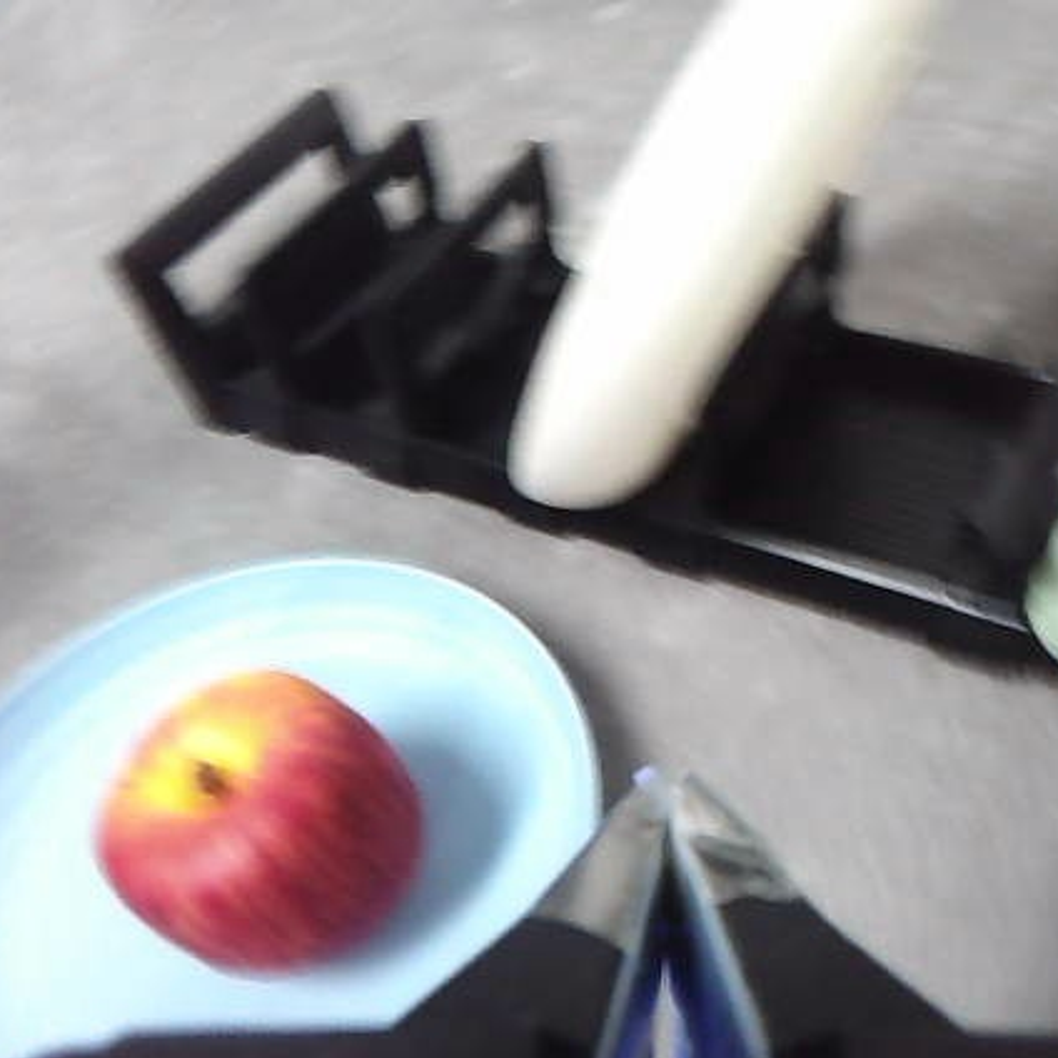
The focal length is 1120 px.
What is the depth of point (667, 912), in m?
0.111
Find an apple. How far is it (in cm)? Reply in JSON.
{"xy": [263, 817], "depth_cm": 25.2}
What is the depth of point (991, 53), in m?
0.544
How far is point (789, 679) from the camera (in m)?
0.341
